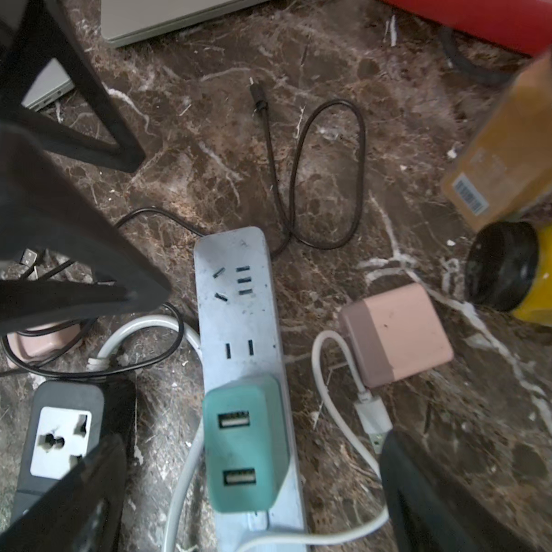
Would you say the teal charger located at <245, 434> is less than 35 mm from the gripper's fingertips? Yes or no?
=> Yes.
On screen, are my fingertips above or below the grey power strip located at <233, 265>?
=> Below.
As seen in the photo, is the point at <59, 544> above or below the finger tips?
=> Below.
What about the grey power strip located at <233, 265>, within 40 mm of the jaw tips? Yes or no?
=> No.
